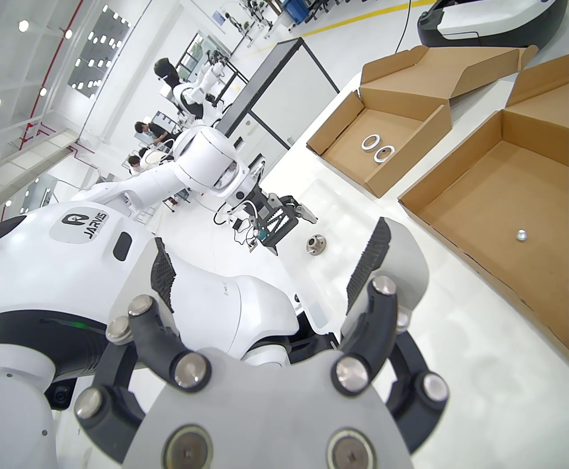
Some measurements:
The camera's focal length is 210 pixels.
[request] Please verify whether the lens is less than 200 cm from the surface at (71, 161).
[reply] no
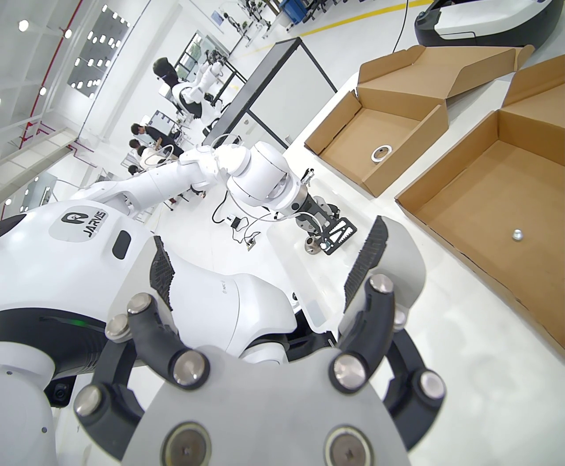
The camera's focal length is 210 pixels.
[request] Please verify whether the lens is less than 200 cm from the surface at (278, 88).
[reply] yes
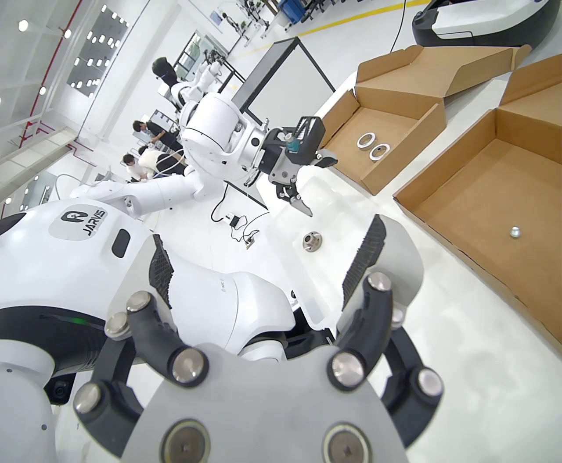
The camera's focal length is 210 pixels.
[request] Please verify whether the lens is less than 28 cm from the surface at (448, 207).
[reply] no
